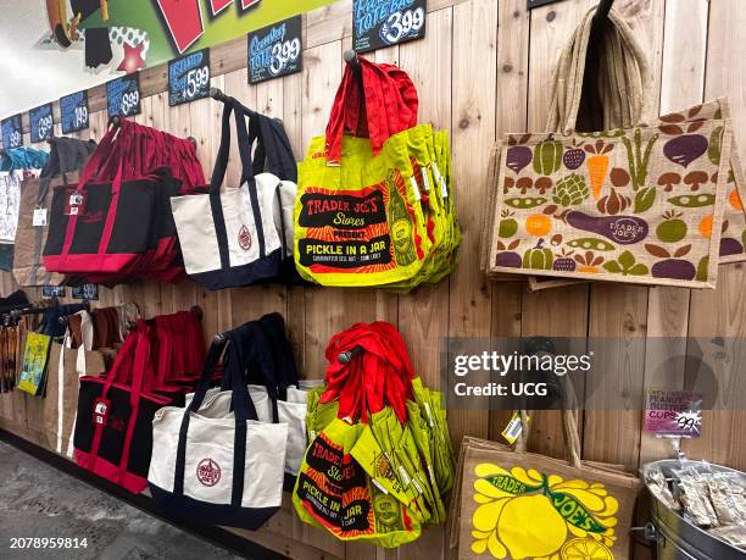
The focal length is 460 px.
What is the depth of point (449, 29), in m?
1.258
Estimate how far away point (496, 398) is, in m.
1.268
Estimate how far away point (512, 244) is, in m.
1.013
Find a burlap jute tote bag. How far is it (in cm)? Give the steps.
Position in the image: (612, 181)
Endpoints: (575, 278), (644, 54)
Size in pixels = sqrt((644 - 575)^2 + (278 - 54)^2) = 234 px
Real size: about 49.0 cm
Depth = focal length * real size / size in pixels = 460 * 49.0 / 234 = 96.3 cm
